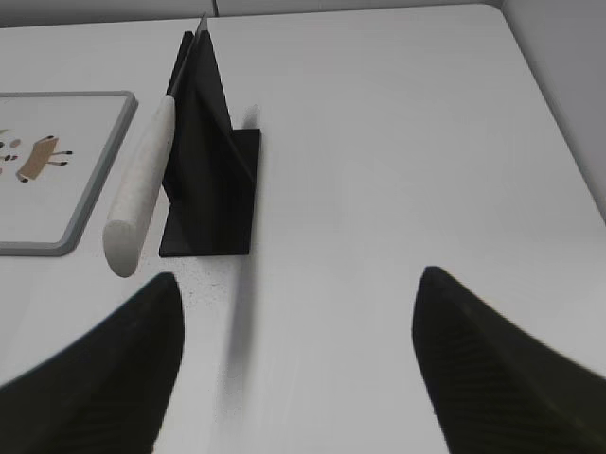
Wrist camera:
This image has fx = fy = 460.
<question>Measure the straight-line distance from the surface at (294, 315) to the surface at (346, 120). No need to be exact.</question>
<answer>Approximately 23cm</answer>
<question>Which is farther from the spot the photo was taken from, the surface at (35, 321) or the surface at (319, 88)?</question>
<answer>The surface at (319, 88)</answer>
<question>Which lies at a shorter distance from the camera: the surface at (346, 120) or the surface at (294, 315)?</question>
<answer>The surface at (294, 315)</answer>
<question>How much distance lies between the surface at (295, 19) and the surface at (319, 88), point to point? No need to be exact.</question>
<answer>Approximately 16cm</answer>
<question>Is the camera closer to the surface at (334, 261) than to the surface at (295, 19)?</question>
<answer>Yep</answer>
<question>Guess how far the surface at (361, 125) is from the lens. No need to be exact.</question>
<answer>Approximately 50cm</answer>
